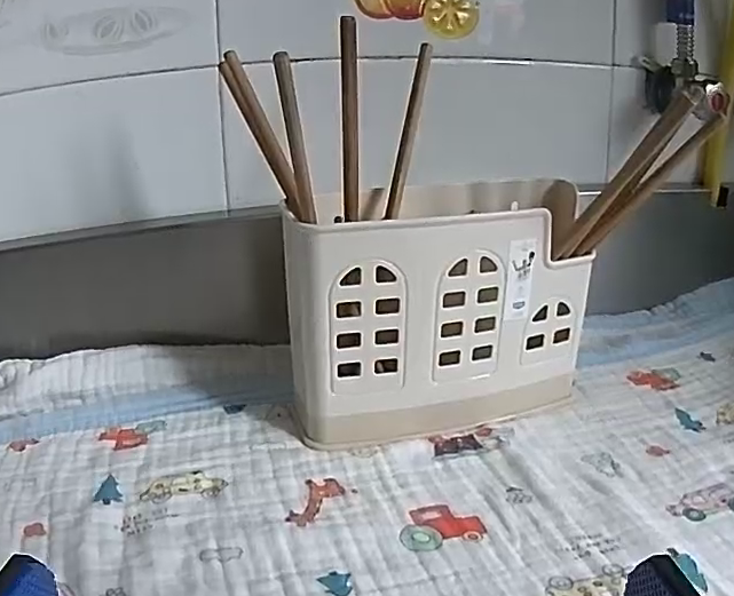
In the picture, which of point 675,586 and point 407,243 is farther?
point 407,243

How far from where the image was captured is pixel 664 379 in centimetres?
50.5

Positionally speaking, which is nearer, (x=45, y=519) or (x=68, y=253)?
(x=45, y=519)

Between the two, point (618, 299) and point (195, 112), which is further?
point (618, 299)

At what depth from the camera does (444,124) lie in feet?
1.788

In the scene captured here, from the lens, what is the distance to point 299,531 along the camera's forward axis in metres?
0.348

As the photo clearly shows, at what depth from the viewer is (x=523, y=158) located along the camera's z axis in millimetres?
577

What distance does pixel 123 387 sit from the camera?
0.468 m

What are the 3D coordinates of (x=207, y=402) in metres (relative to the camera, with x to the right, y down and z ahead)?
(-0.109, 0.070, 0.471)

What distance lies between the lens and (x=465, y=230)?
392 millimetres

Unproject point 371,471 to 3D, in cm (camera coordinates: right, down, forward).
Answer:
(0.3, 10.1, 40.3)

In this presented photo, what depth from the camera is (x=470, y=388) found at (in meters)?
0.438

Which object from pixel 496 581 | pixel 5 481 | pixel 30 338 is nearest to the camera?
pixel 496 581

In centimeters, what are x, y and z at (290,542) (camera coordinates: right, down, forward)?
(-3.9, 12.4, 34.1)

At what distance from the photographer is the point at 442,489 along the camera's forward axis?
388 millimetres

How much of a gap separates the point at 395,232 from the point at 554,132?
10.41 inches

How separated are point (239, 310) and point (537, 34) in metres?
0.326

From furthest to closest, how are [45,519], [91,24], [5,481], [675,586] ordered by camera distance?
[91,24] → [5,481] → [45,519] → [675,586]

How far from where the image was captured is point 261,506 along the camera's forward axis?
37.2cm

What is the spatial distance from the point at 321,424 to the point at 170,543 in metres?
0.122

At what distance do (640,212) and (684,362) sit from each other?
14.6cm

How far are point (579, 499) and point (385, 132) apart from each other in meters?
0.307

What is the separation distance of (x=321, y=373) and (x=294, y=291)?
0.050 m
